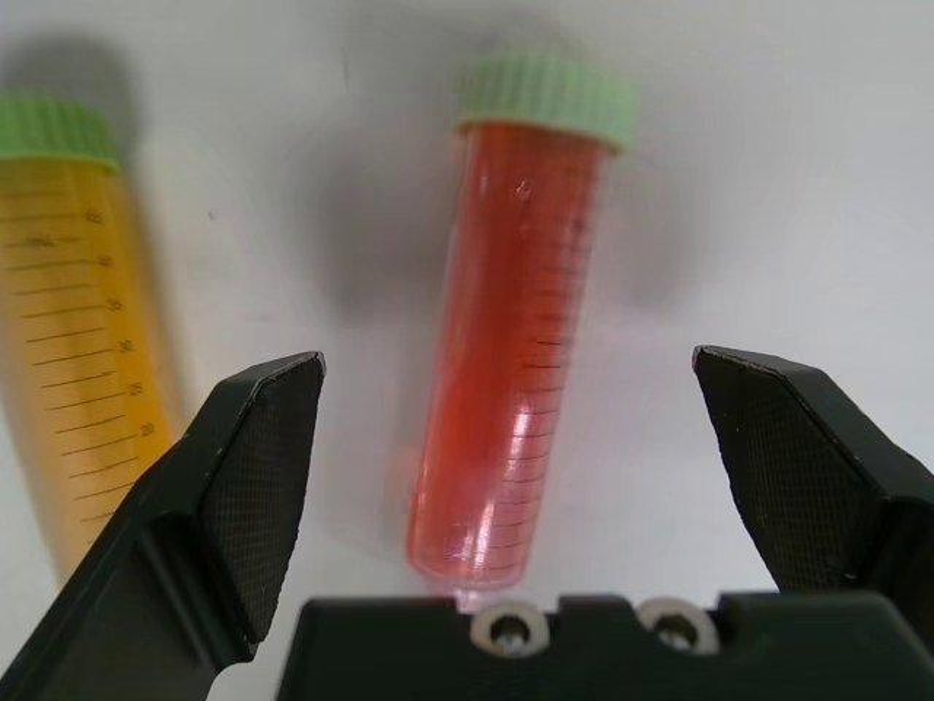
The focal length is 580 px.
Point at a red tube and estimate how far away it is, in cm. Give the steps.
Location: (511, 336)
Edges: (477, 592), (554, 56)
Apparent size = √((554 − 477)² + (592 − 56)²) = 542 px
Physical size ≈ 10.6 cm
Depth = focal length × physical size ÷ apparent size = 580 × 10.6 ÷ 542 = 11.3 cm
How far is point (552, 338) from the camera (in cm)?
11.3
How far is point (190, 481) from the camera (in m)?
0.064
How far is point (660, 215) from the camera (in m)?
0.123
